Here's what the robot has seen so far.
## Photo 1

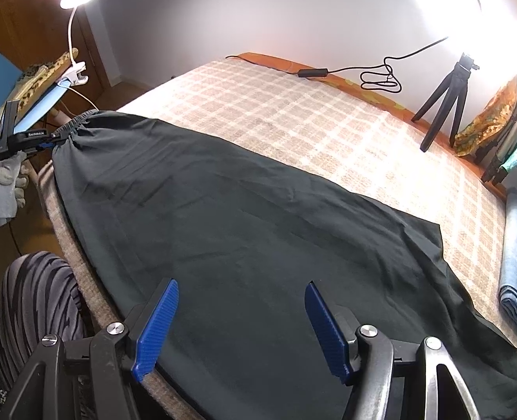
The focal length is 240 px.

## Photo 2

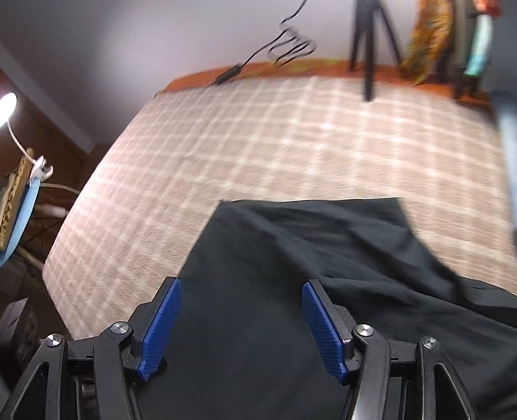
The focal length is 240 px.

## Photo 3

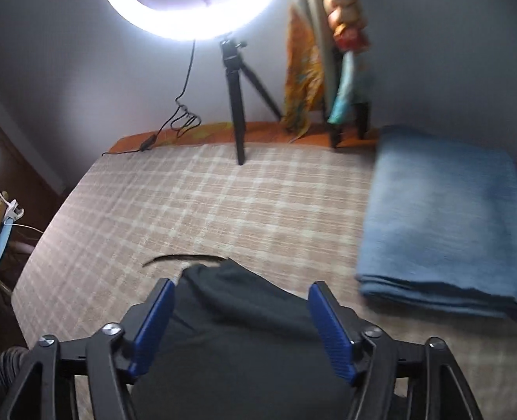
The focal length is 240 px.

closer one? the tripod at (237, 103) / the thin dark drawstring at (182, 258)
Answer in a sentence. Between the tripod at (237, 103) and the thin dark drawstring at (182, 258), the one more in the foreground is the thin dark drawstring.
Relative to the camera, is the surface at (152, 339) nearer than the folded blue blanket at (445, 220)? Yes
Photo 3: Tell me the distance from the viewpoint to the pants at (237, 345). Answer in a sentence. Along the camera's viewing axis, the pants at (237, 345) are 0.215 m out.
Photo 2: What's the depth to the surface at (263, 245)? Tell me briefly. The surface at (263, 245) sits 0.214 m from the camera.
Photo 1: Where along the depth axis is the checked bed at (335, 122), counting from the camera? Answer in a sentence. Looking through the camera, the checked bed at (335, 122) is about 0.355 m away.
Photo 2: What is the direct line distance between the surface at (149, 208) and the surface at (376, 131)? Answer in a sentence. The straight-line distance between the surface at (149, 208) and the surface at (376, 131) is 0.310 m.
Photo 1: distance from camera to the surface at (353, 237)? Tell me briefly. The surface at (353, 237) sits 0.228 m from the camera.
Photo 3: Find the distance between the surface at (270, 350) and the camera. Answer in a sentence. Relative to the camera, the surface at (270, 350) sits at a depth of 0.210 m.
